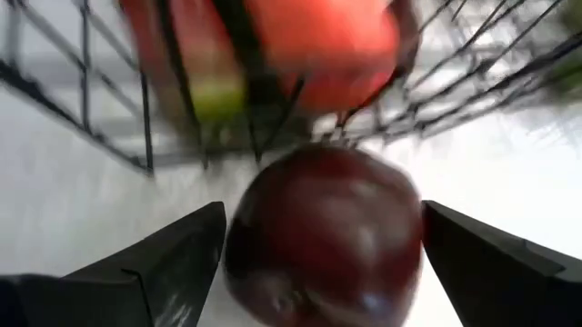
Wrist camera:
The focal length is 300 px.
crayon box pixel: not in frame
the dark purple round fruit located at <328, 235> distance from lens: 0.085 m
